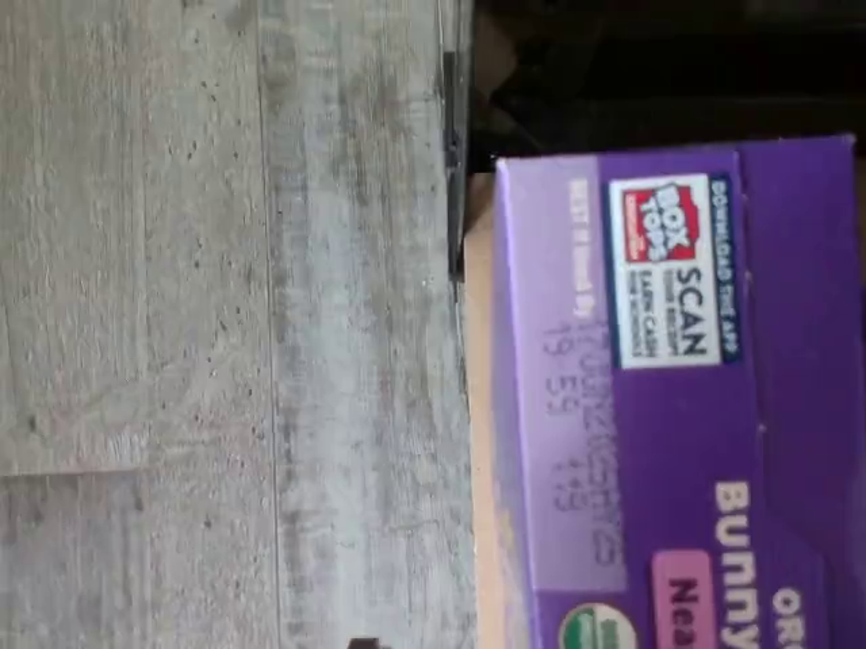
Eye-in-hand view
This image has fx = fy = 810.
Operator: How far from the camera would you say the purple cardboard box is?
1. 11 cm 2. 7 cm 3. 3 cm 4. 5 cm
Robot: 1. 11 cm
